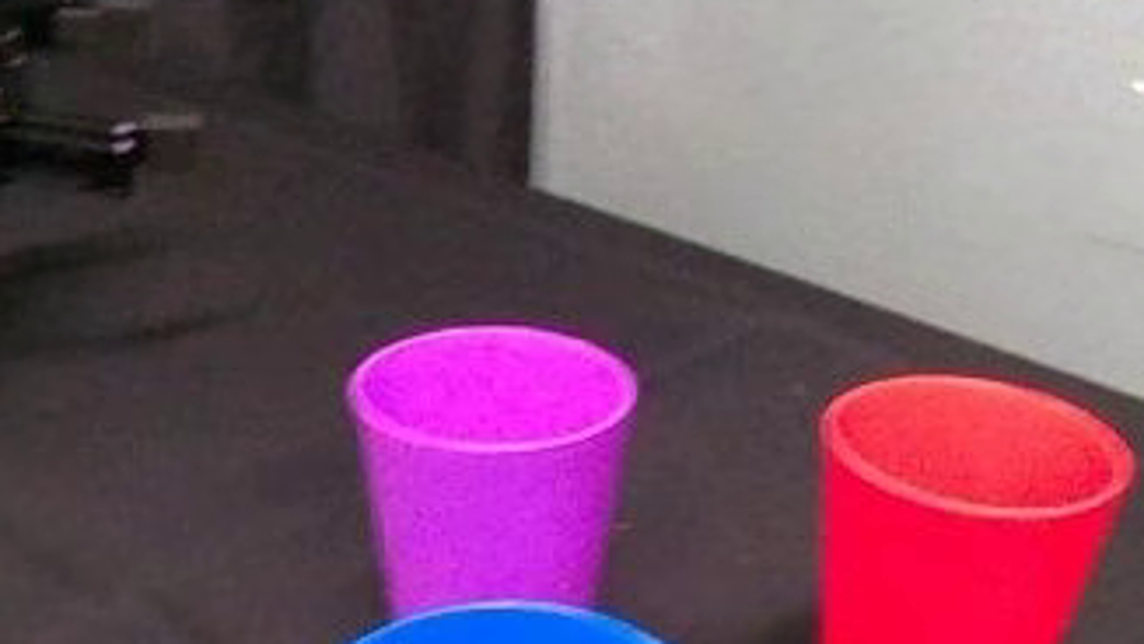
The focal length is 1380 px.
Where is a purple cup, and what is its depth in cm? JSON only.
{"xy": [491, 418], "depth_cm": 34.8}
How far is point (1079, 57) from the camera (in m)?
0.767
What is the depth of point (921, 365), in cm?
52.7
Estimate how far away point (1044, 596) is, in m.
0.286
